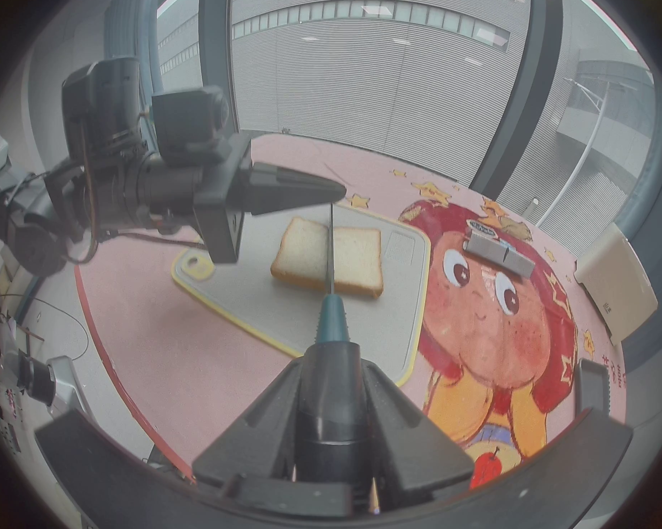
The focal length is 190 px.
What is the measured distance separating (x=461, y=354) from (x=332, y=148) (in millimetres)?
472

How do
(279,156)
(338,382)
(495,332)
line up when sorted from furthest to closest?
(279,156), (495,332), (338,382)

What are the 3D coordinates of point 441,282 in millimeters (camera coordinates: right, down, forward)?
(121, 20, 185)

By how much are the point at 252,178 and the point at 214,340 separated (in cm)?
12.9

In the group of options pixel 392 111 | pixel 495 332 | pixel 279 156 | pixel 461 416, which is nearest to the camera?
pixel 461 416

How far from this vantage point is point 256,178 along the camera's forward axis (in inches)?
4.45

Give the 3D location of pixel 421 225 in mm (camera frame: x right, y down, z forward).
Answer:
(128, -55, 245)

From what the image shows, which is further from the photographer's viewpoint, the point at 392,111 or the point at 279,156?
the point at 392,111

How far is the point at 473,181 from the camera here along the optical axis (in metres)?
0.650

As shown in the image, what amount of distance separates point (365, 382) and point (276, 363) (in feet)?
0.279

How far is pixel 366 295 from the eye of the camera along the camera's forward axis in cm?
16.6

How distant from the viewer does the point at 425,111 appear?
61.0 centimetres

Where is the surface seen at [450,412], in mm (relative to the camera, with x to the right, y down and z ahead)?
(93, 118, 106)

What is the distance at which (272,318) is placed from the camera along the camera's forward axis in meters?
0.147

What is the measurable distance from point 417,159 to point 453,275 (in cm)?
85.0

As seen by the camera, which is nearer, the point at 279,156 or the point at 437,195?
the point at 437,195

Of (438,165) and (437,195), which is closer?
(437,195)

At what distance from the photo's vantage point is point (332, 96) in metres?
0.730

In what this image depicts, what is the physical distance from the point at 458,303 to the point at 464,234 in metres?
0.134

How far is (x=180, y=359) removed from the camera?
117 millimetres

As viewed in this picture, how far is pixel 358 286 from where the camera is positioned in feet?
0.523

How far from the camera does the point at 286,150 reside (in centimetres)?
39.1

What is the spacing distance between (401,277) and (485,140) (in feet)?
2.993
